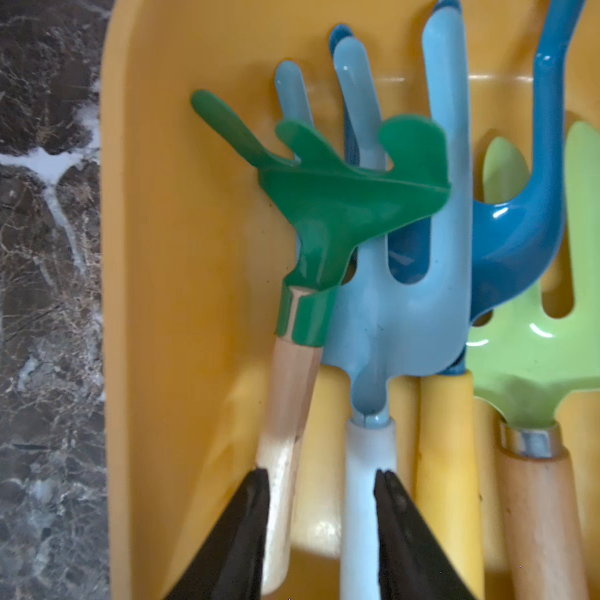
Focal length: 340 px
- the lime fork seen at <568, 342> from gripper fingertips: 9.7 centimetres
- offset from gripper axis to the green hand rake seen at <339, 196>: 0.5 centimetres right; 6.7 centimetres up
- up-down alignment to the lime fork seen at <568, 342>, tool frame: 2.1 centimetres up
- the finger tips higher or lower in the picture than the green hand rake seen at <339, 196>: lower
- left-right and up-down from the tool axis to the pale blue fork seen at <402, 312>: 2.7 centimetres right; 3.3 centimetres up
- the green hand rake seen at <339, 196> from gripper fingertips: 8.1 centimetres
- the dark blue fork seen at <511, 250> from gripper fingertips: 9.2 centimetres
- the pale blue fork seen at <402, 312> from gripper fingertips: 5.6 centimetres
